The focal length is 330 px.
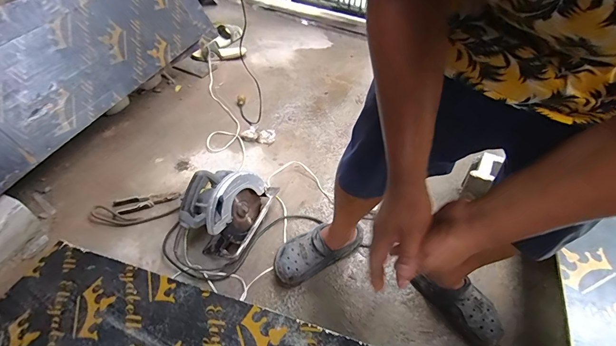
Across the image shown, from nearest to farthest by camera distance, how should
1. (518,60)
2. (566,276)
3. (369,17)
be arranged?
(369,17) < (518,60) < (566,276)

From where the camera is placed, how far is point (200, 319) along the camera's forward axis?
0.729 meters

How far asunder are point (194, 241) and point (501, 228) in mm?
878

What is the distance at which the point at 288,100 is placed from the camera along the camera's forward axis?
1.519 metres

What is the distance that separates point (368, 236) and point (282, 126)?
2.027 ft

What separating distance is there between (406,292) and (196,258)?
2.031 ft

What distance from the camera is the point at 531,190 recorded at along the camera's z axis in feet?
1.121

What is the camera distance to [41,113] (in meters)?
1.013

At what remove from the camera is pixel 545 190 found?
1.088ft

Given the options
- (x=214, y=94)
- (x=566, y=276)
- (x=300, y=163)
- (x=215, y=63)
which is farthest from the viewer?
(x=215, y=63)

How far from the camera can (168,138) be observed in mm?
1337

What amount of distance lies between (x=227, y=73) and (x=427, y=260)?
57.47 inches

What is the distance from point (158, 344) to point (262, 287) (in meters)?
0.296

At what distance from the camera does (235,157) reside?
4.116 feet

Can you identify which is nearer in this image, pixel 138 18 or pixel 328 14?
pixel 138 18

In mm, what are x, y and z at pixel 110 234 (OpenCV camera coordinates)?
(-613, 190, 1018)

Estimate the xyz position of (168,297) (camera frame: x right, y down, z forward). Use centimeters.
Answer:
(-33.6, 29.8, 78.6)

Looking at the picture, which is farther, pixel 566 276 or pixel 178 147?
pixel 178 147

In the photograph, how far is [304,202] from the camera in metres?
1.128

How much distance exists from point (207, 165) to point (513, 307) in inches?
42.22

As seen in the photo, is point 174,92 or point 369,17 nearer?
point 369,17

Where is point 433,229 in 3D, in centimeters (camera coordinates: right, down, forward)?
(15.7, 7.0, 41.0)

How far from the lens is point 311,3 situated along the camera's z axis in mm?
2141
